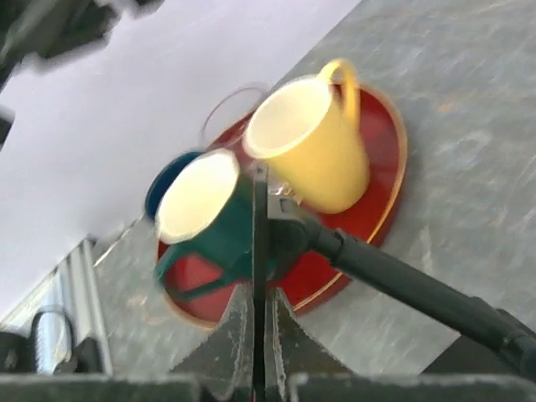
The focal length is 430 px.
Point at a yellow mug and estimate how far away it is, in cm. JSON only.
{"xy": [304, 131], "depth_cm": 34.1}
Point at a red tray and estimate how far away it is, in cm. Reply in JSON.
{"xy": [310, 282], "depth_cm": 37.7}
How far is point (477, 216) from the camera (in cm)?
32.6
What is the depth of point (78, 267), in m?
0.655
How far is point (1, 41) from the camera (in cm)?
14.9
